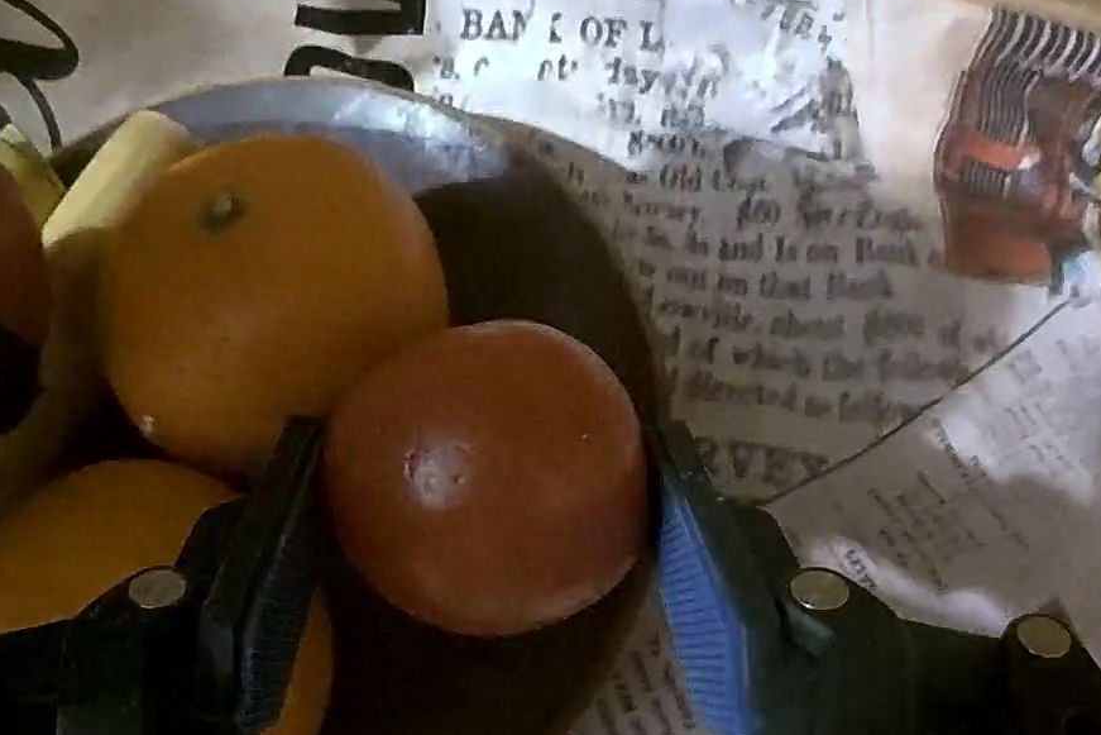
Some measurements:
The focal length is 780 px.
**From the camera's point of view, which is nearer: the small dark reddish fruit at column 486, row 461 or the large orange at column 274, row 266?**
the small dark reddish fruit

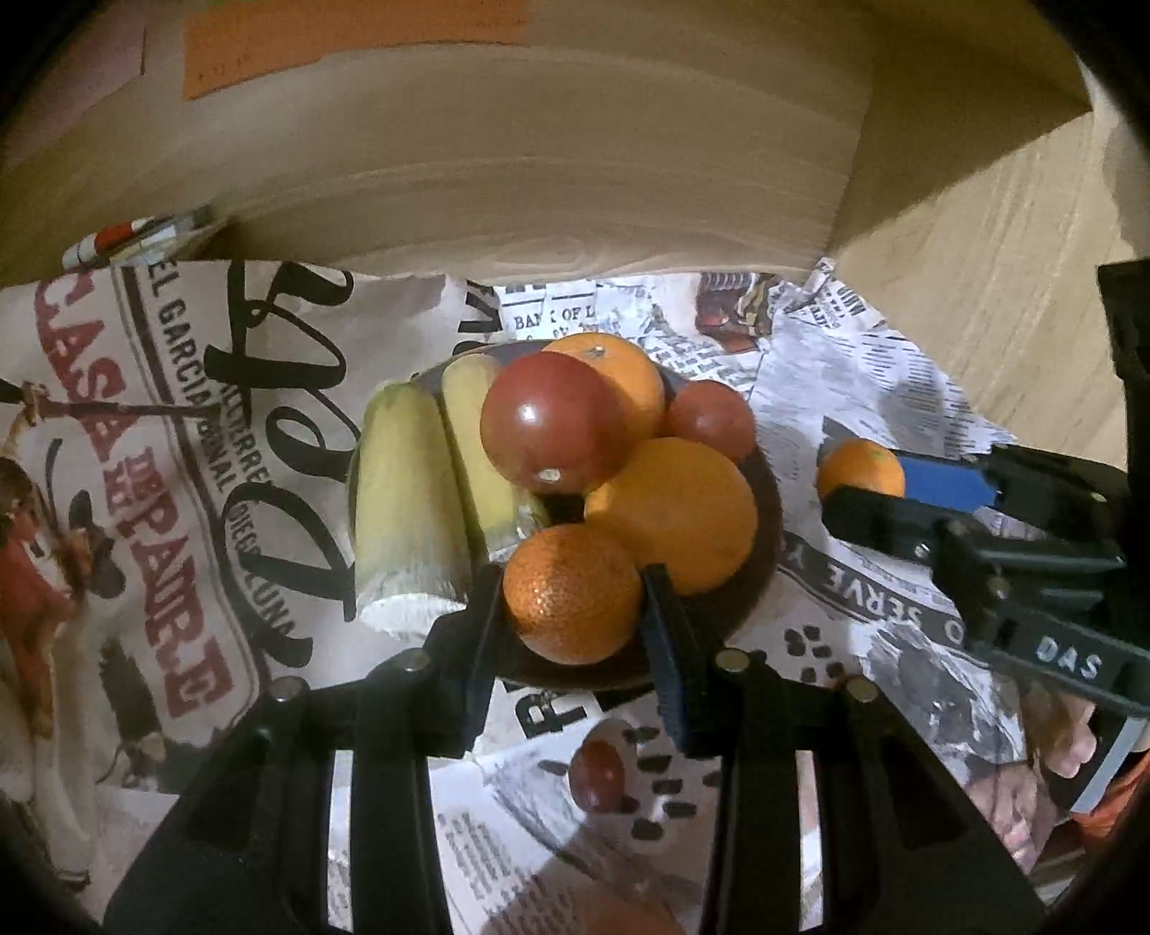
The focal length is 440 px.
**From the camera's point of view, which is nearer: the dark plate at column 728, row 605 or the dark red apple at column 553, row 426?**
the dark red apple

